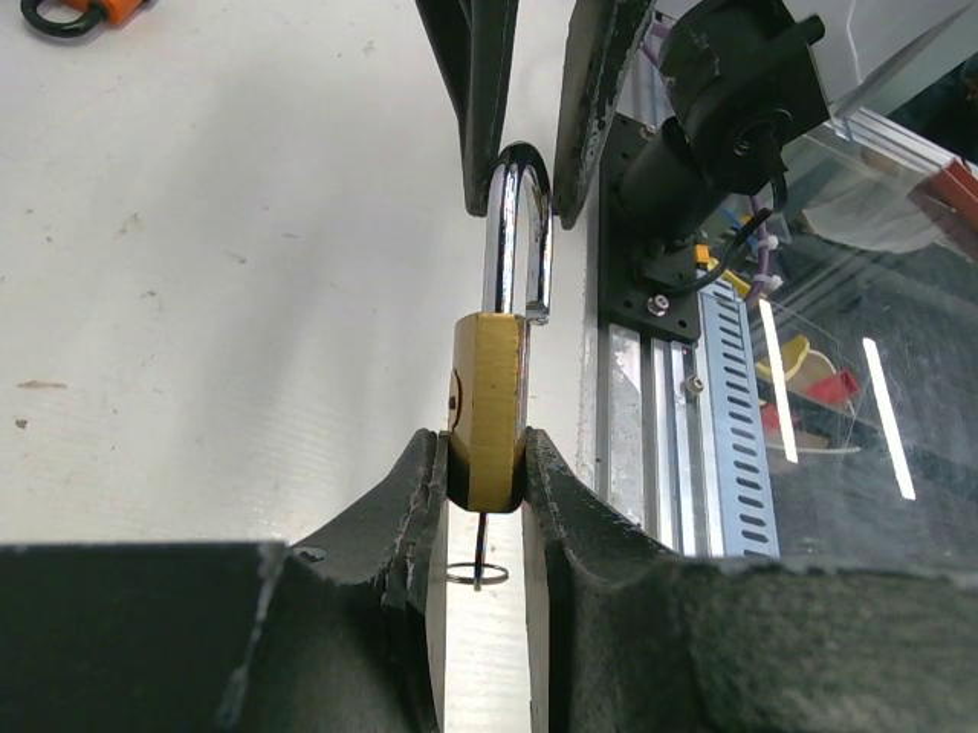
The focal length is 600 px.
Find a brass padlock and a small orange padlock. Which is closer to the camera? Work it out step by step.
Brass padlock: pixel (486, 400), depth ~ 11.7 cm
Small orange padlock: pixel (83, 26), depth ~ 30.6 cm
Depths: 11.7 < 30.6
Answer: brass padlock
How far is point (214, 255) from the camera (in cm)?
28.2
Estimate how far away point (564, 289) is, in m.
0.36
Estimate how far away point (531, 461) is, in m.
0.12
